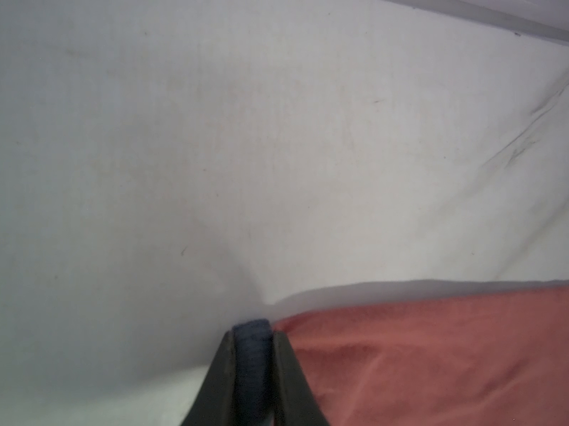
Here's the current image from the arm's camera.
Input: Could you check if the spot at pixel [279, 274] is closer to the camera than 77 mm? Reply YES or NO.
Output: NO.
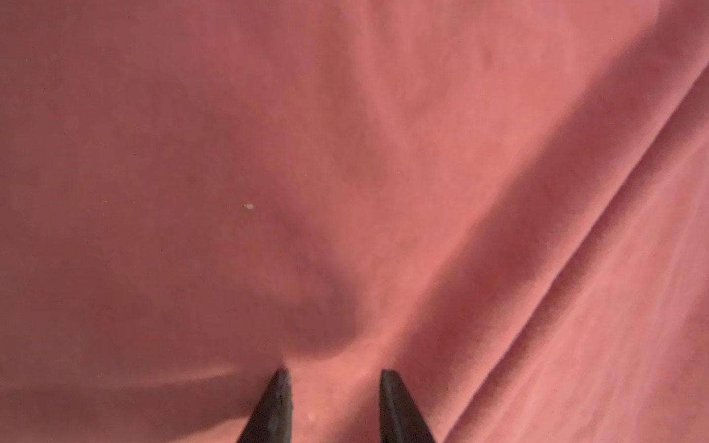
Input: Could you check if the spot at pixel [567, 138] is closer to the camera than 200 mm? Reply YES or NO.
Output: YES.
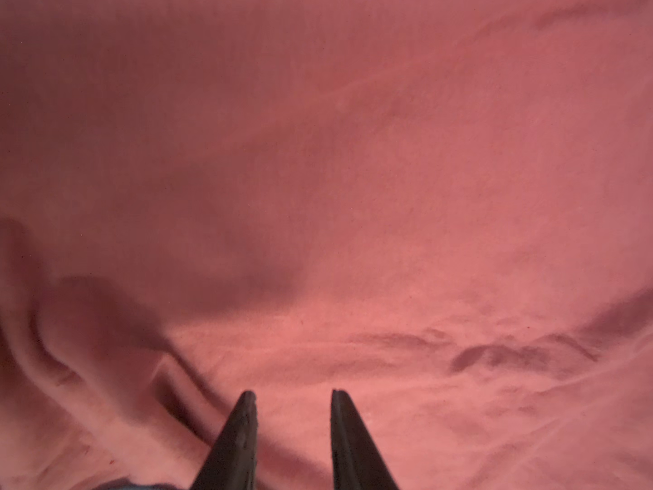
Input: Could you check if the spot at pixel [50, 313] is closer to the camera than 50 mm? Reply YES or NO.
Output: NO.
